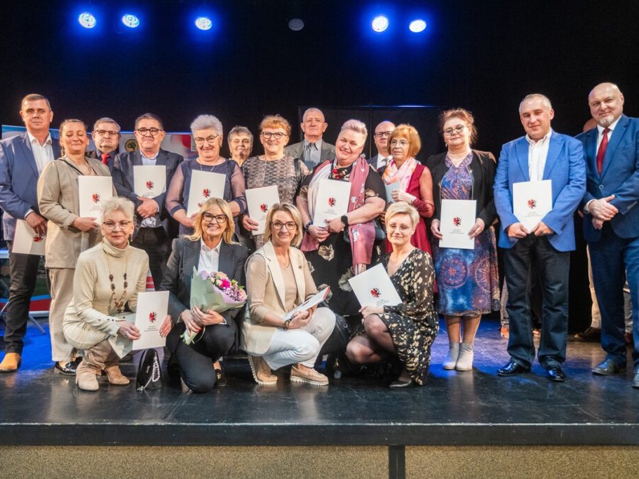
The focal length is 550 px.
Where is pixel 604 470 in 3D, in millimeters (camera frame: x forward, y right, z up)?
(2506, 1321, -1070)

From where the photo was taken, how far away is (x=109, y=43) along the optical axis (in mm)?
6313

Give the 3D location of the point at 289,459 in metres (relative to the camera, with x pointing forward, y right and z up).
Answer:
(2.53, -0.14, -1.02)

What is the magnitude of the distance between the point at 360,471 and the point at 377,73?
499 centimetres

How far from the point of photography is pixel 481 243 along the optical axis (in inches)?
142

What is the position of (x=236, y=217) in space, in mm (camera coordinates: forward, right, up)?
(3847, -586, 158)

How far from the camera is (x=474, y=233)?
139 inches

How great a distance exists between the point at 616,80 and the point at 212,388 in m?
4.31

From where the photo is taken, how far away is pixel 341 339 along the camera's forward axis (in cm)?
338

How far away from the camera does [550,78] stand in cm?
567

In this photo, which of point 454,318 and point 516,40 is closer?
point 454,318

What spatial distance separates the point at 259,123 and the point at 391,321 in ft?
13.1

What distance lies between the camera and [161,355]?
4441 mm

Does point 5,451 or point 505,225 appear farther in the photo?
point 505,225

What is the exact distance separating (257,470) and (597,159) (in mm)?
2750

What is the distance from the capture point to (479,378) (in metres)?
3.42

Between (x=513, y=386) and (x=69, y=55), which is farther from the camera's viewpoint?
(x=69, y=55)

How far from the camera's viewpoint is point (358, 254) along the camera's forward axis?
3580 millimetres

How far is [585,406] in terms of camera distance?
279 cm

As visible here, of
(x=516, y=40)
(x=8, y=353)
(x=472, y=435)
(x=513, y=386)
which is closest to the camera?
(x=472, y=435)

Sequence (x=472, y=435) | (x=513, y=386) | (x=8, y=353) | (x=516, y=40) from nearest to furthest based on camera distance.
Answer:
(x=472, y=435) → (x=513, y=386) → (x=8, y=353) → (x=516, y=40)

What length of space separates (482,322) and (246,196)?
3.76 meters

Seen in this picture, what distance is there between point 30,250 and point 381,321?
7.87 feet
